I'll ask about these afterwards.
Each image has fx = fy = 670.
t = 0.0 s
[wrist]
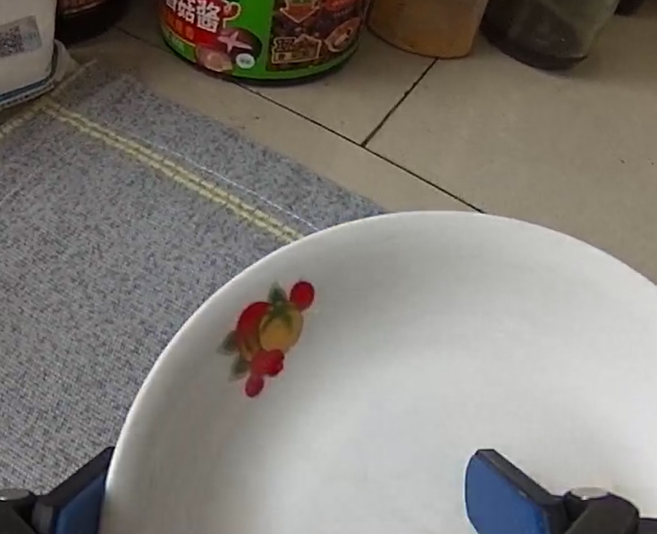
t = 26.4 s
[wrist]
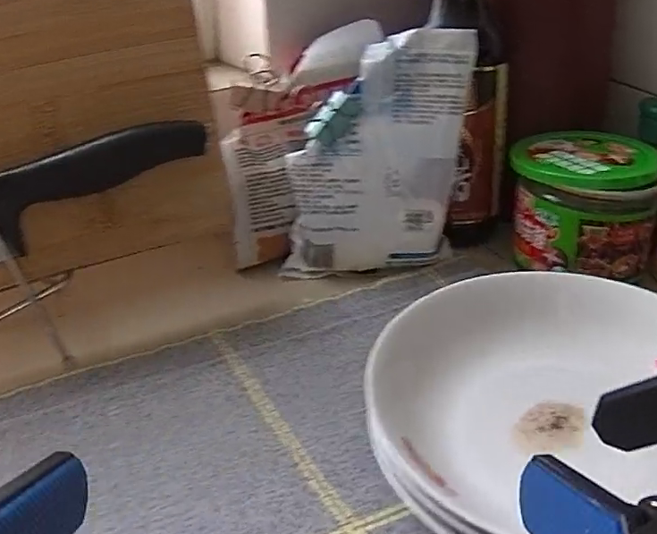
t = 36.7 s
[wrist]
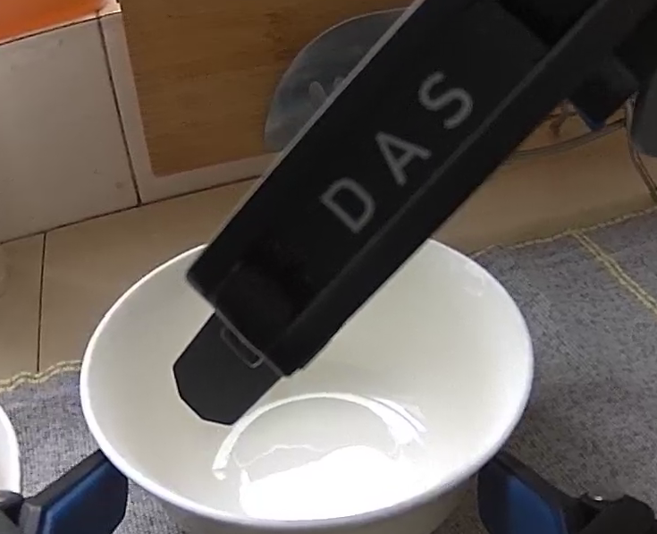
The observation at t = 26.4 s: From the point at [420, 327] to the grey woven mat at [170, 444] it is 12.9 centimetres.
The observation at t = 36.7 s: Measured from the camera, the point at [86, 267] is 30.7 centimetres away.
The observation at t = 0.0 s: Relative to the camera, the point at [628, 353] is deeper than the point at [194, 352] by 3.1 centimetres.
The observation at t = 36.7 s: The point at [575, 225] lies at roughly 30.0 centimetres from the camera.
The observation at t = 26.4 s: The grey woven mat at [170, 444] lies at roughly 30.1 centimetres from the camera.
